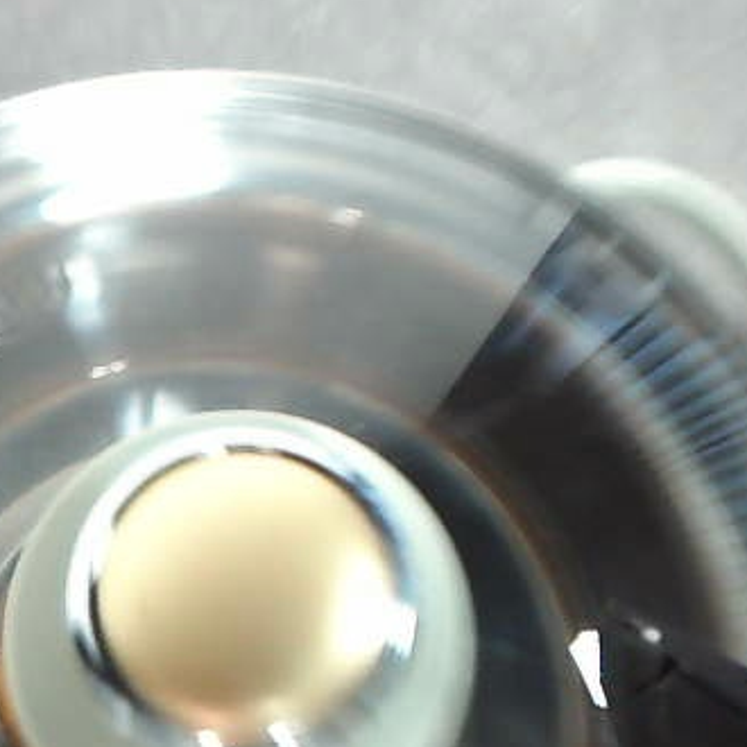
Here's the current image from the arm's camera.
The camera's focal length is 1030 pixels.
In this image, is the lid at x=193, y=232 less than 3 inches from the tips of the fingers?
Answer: no
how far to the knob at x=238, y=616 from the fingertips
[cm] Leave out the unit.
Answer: 0.5
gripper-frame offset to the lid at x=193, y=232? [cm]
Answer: left: 1.4, then up: 3.4, then forward: 11.7
